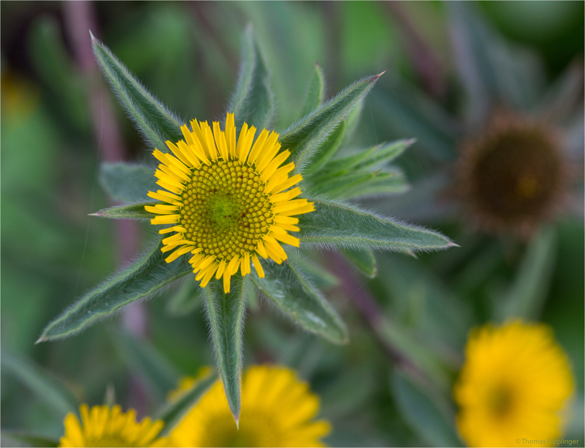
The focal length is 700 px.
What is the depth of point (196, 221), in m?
0.099
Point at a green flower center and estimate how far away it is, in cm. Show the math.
Pixel: (225, 209)
Edges: (223, 161), (229, 258)
Size in pixels = sqrt((229 - 223)**2 + (258 - 161)**2) = 97 px
Real size ~ 1.4 cm
Depth = focal length * real size / size in pixels = 700 * 1.4 / 97 = 10.1 cm
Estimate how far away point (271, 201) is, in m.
0.097
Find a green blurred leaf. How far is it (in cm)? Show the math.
Pixel: (119, 293)
Edges: (38, 341), (183, 258)
Size in pixels = sqrt((183 - 38)**2 + (341 - 258)**2) = 167 px
Real size ~ 2.3 cm
Depth = focal length * real size / size in pixels = 700 * 2.3 / 167 = 9.6 cm
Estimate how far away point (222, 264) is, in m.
0.097
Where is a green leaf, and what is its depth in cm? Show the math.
Pixel: (362, 230)
Edges: (299, 220), (455, 245)
Size in pixels = sqrt((455 - 299)**2 + (245 - 220)**2) = 158 px
Real size ~ 2.1 cm
Depth = focal length * real size / size in pixels = 700 * 2.1 / 158 = 9.3 cm
